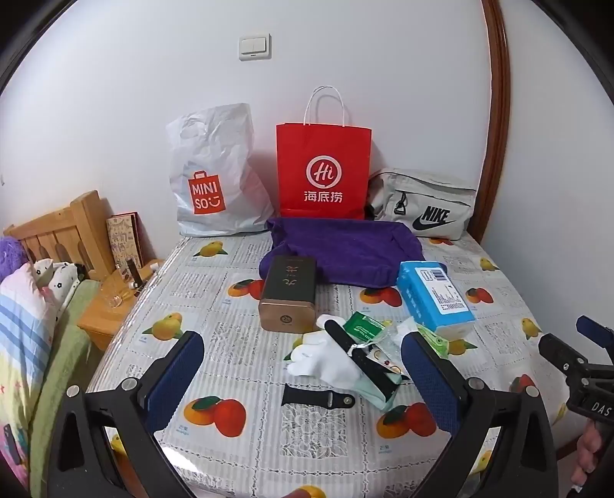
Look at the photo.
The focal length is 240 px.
From where the camera is, is point 213,163 the more distant one compared to point 265,433?
Answer:
Yes.
Range to point 258,120?
Answer:
56.3cm.
Quick one: point 376,361 nearer the lens than point 175,158?
Answer:
Yes.
how far point 296,212 from point 175,158
Answer:
33.9cm.
